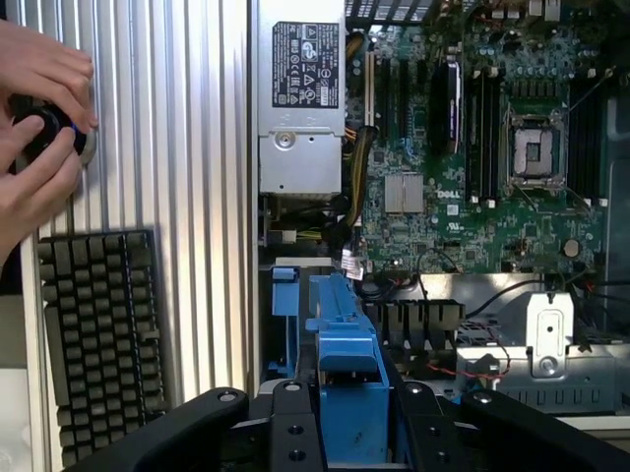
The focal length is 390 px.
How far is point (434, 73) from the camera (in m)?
0.414
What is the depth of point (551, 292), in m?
0.382
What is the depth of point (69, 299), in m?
0.427
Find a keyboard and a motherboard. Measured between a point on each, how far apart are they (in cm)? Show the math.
Keyboard: pixel (97, 333), depth ≈ 43.6 cm
Motherboard: pixel (491, 168), depth ≈ 44.1 cm
Difference in the image plane ≈ 48.6 cm
Depth difference = 44.1 - 43.6 = 0.5 cm
Straight-line distance = √(difference in the image plane² + depth difference²) = √(48.6² + 0.5²) = 48.6 cm
